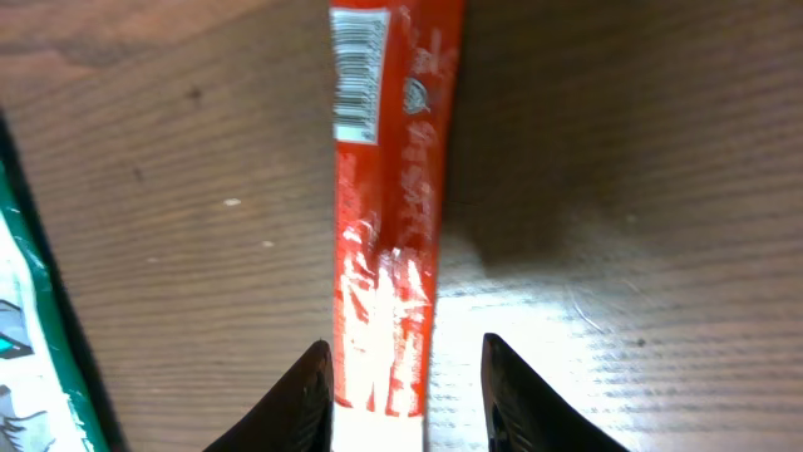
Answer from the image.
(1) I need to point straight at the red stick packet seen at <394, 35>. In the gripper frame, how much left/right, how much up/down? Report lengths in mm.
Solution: left 1 mm, up 72 mm
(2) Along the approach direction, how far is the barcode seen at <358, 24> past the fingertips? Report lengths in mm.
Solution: around 34 mm
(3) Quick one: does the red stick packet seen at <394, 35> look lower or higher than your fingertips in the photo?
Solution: higher
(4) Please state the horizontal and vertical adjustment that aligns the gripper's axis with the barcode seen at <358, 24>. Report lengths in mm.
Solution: left 9 mm, up 74 mm
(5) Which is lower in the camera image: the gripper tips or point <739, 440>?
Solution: point <739, 440>
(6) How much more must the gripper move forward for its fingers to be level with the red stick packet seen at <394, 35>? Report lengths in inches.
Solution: around 1.2 in
